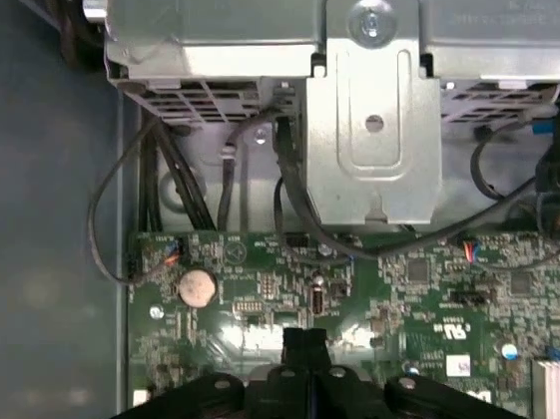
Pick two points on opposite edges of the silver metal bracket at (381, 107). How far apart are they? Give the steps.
Physical size ≈ 4.8 cm
Opposite edges: (306, 107), (439, 107)
Apparent size = 439 − 306 = 133 px
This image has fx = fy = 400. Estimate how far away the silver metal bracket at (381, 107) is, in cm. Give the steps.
Depth = focal length × physical size / apparent size = 400 × 4.8 / 133 = 14.4 cm
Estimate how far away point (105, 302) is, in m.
0.200
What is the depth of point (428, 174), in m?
0.141
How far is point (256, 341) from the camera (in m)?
0.220
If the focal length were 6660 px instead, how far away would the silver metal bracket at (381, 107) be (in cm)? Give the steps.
Depth = focal length × physical size / apparent size = 6660 × 4.8 / 133 = 240.4 cm
